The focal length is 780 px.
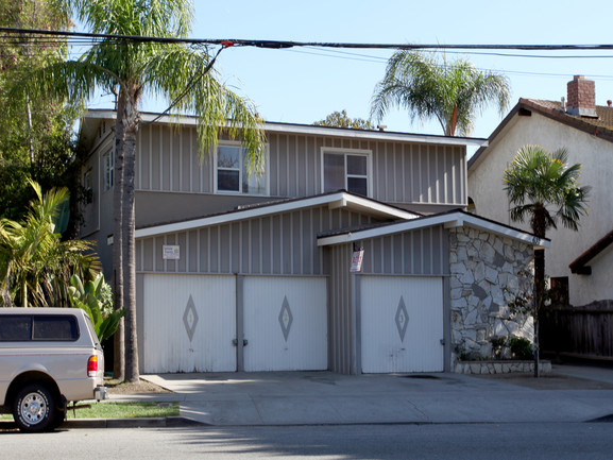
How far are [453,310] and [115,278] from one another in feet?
26.5

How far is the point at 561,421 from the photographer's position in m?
12.9

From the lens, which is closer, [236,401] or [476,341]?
[236,401]

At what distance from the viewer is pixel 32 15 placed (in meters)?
28.2

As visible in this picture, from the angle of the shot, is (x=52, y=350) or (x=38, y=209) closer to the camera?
(x=52, y=350)

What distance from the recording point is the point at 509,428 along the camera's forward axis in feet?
39.3

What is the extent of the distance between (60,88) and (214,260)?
5231 mm

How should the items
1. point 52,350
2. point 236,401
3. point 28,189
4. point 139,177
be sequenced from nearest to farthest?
point 52,350
point 236,401
point 139,177
point 28,189

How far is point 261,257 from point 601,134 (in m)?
12.0

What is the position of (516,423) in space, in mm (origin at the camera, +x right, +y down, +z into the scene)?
(3402, 3127, 12651)

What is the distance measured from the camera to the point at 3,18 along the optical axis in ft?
91.0

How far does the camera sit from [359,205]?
1940 centimetres

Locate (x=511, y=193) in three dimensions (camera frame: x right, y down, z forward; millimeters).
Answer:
(5732, -1010, 21872)

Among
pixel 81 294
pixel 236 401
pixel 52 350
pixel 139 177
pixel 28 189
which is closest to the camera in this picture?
pixel 52 350

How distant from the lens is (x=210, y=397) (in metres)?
14.2

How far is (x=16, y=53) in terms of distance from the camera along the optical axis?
27.5m

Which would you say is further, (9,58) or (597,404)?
(9,58)

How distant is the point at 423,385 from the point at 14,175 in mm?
14670

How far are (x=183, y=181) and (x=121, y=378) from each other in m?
5.53

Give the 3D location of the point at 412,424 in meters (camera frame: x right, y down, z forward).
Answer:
(1.69, 3.09, 12.46)

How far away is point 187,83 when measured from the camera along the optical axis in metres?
15.3

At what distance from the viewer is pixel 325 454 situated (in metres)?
9.45

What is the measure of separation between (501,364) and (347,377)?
3.80 meters
